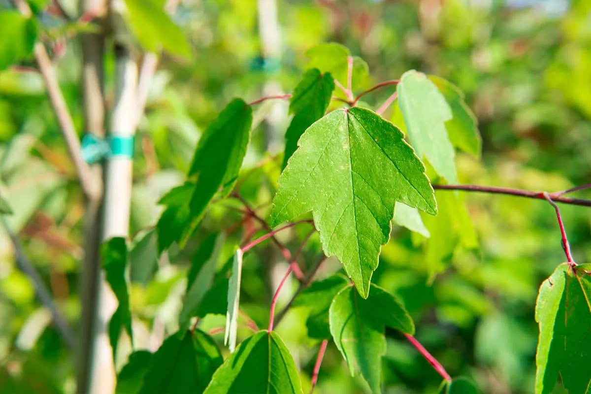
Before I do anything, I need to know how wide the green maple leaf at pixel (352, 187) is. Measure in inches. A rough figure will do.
3 inches
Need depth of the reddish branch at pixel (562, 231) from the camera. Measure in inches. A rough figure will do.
14 inches
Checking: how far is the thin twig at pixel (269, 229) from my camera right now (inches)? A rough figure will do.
16 inches
